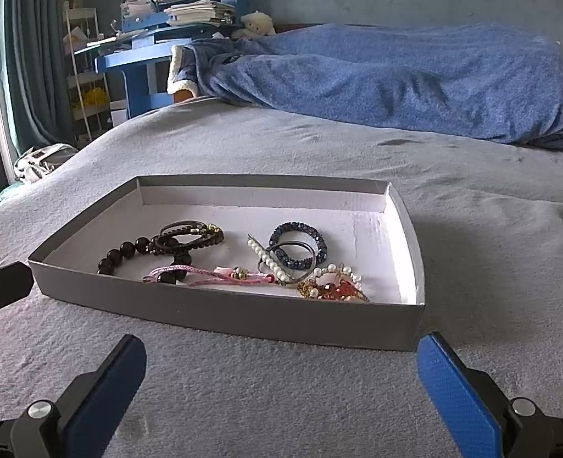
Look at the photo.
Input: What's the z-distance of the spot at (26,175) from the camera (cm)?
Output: about 130.1 centimeters
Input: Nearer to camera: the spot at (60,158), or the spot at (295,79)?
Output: the spot at (295,79)
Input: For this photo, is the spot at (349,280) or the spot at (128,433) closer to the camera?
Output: the spot at (128,433)
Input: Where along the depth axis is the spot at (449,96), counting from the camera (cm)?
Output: about 83.3 centimeters
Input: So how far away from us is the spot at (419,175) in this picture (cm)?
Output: about 47.0 centimeters
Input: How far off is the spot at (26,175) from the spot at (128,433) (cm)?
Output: about 169.5 centimeters
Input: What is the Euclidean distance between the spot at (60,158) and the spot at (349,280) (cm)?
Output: about 167.1 centimeters
